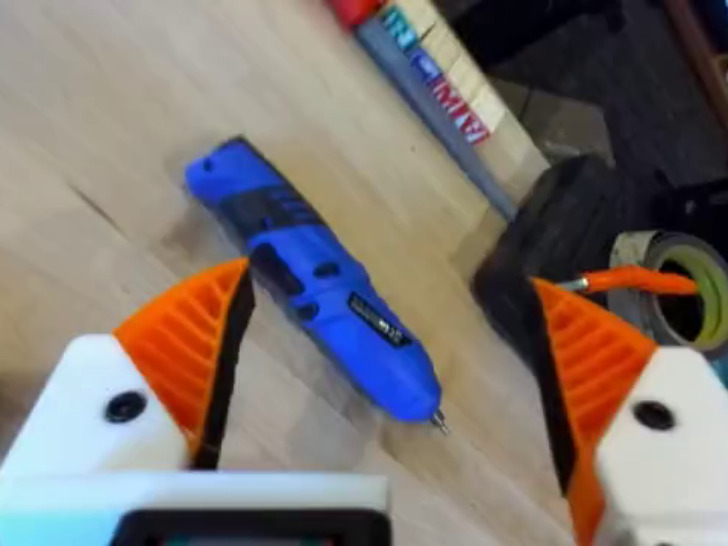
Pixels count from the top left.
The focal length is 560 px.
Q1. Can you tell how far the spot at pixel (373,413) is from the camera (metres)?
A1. Somewhere near 0.366 m.

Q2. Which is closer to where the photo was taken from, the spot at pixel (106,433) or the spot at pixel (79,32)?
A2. The spot at pixel (106,433) is nearer the lens.

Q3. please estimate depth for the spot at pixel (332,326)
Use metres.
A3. 0.316 m or so.

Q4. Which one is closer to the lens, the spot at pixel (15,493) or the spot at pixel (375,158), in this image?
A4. Looks like the spot at pixel (15,493).

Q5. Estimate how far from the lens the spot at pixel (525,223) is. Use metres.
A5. About 0.442 m.

